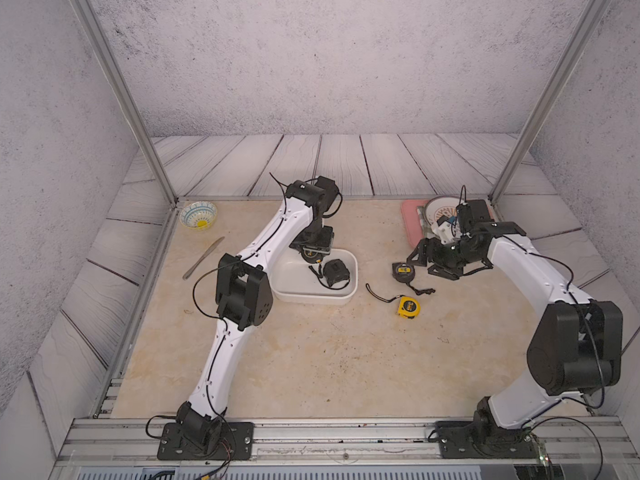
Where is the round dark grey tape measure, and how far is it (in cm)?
(404, 273), 99.3 cm
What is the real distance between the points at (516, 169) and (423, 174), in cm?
30.0
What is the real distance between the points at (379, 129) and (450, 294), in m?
0.543
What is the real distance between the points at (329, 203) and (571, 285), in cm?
48.3
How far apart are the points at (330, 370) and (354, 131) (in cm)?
70.1
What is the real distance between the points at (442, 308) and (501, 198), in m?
0.547
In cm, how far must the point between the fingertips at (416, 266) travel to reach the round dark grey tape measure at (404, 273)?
11.4
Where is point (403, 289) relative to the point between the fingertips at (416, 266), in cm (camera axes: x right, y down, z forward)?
-0.6, 8.0, 11.0
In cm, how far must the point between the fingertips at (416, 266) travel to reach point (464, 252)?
16.7
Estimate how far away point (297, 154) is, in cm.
114.3
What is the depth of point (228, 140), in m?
1.102
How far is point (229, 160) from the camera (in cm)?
115.8
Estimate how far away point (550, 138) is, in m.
0.992
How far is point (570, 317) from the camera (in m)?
0.451
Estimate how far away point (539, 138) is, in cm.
104.0
